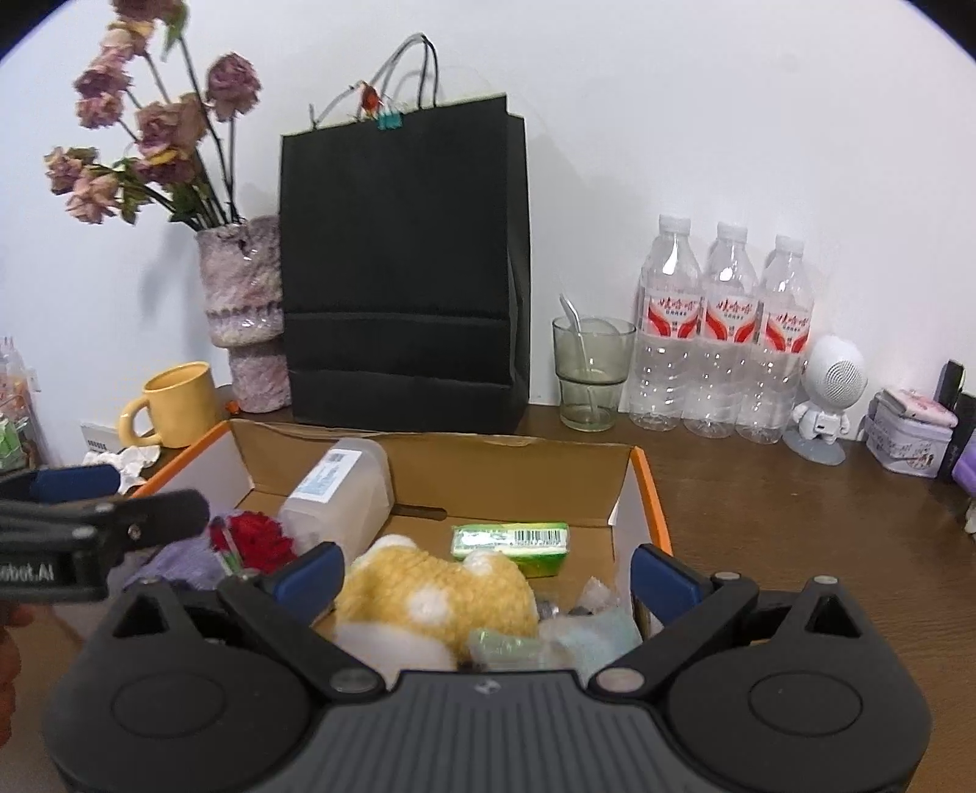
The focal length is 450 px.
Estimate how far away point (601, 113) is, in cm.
36.7
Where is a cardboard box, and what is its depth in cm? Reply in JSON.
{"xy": [449, 480], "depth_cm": 32.4}
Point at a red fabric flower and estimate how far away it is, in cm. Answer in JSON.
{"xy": [255, 532], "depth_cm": 23.8}
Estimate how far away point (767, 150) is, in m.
0.33
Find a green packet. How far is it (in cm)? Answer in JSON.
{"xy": [537, 546], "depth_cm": 24.3}
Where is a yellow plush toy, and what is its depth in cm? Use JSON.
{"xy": [408, 609], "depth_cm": 18.1}
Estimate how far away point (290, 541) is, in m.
0.25
